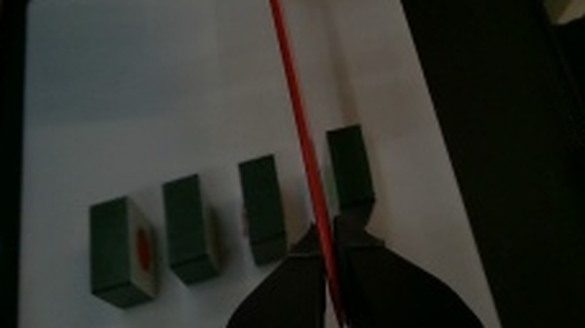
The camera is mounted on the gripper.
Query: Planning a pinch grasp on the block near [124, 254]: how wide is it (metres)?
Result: 0.030
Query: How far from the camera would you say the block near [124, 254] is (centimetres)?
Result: 17.2
